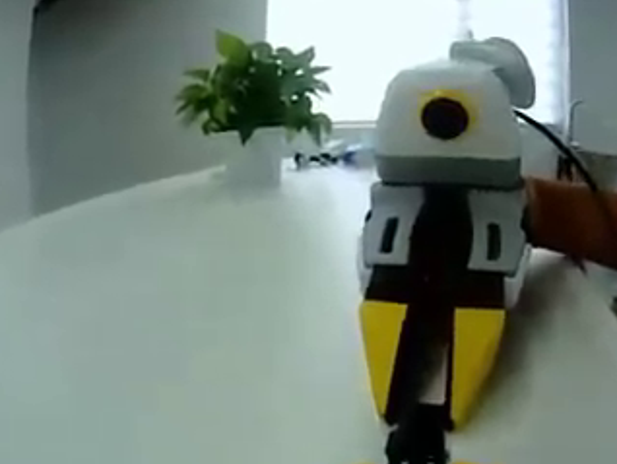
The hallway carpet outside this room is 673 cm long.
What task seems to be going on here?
Gripping a small dark object

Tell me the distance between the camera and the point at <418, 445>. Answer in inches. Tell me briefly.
Depth: 4.8 inches.

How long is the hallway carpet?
The hallway carpet is 673 cm long.

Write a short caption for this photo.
Robot gripper above a white table

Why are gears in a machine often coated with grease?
Grease reduces friction and wear between the gear teeth.

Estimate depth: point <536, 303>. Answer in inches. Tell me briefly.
I'd say 9.2 inches.

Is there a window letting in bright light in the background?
Yes, behind the table

